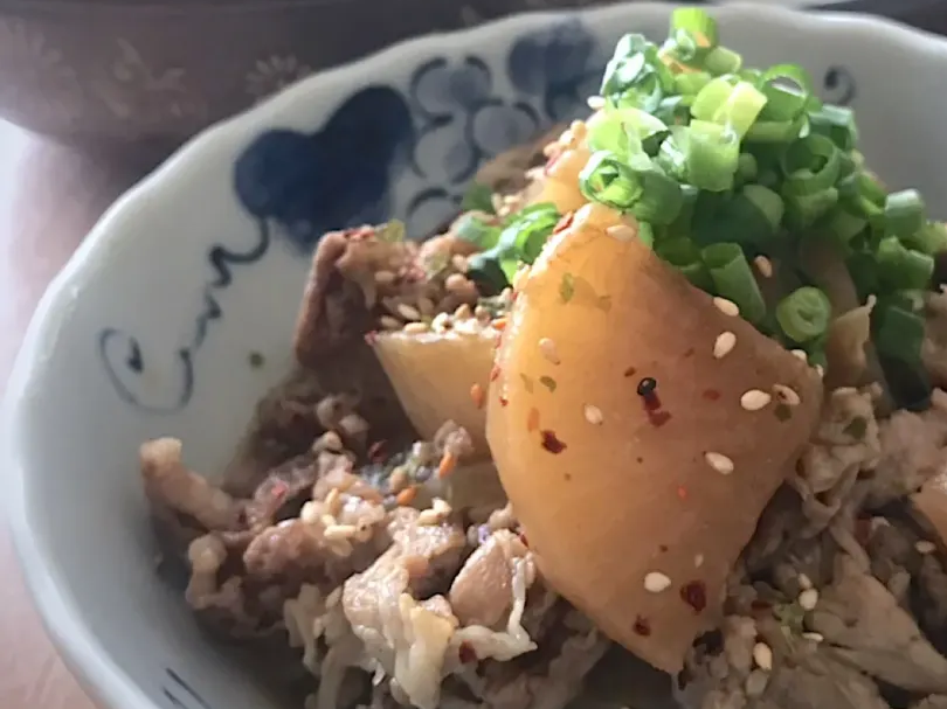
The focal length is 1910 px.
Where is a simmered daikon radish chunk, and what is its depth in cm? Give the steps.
Position in the image: (641, 433)
Opposite edges: (600, 209), (677, 666)
Size in the image = √((677 - 600)² + (666 - 209)²) = 463 px
Physical size ≈ 5.0 cm
Depth = focal length · physical size / size in the image = 1910 · 5.0 / 463 = 20.6 cm
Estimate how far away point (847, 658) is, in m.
0.21
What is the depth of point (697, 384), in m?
0.20
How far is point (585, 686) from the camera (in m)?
0.22
